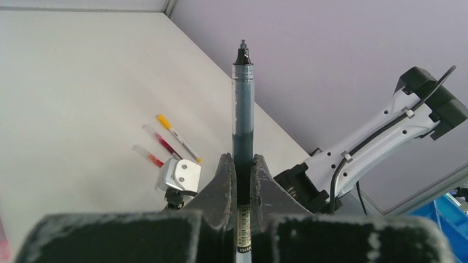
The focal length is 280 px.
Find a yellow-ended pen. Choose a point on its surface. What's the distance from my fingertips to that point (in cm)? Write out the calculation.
Where the fingertips would meet: pixel (245, 161), depth: about 14.9 cm
Yellow-ended pen: pixel (162, 119), depth: about 63.4 cm
Ahead = object depth - fingertip depth = 63.4 - 14.9 = 48.5 cm
Right of the fingertips: about -19.2 cm
Down from the fingertips: about -3.4 cm
Straight-line distance = sqrt(ahead^2 + right^2 + down^2) = sqrt(48.5^2 + (-19.2)^2 + (-3.4)^2) = 52.3 cm
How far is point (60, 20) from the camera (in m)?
0.68
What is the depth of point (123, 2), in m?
0.87
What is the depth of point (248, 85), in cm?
11.9
